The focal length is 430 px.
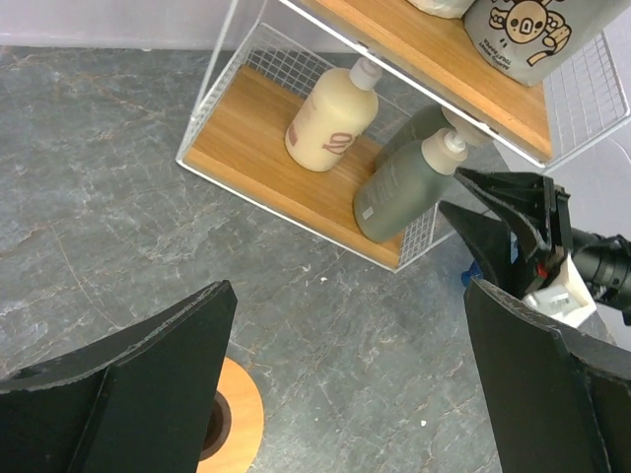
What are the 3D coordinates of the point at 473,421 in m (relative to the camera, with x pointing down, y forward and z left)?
(0.232, 0.514, -0.198)

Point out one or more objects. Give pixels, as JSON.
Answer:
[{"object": "dripper", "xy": [468, 275]}]

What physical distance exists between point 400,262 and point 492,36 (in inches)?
11.35

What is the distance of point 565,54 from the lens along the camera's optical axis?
37.4 centimetres

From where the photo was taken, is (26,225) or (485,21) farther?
(26,225)

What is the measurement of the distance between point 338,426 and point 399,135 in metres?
0.368

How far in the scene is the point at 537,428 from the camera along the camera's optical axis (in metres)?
0.088

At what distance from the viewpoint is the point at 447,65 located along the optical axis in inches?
14.01

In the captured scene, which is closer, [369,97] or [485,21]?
[485,21]

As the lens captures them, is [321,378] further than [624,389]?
Yes

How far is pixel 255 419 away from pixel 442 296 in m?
0.312

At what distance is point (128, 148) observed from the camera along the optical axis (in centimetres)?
47.7

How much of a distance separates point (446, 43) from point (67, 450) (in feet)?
1.305

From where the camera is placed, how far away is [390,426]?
1.525ft

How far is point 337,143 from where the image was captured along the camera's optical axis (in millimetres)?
508

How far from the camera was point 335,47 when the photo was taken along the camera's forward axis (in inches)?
28.01

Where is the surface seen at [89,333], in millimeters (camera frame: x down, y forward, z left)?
(84, 385, 195)

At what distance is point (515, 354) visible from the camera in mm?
101
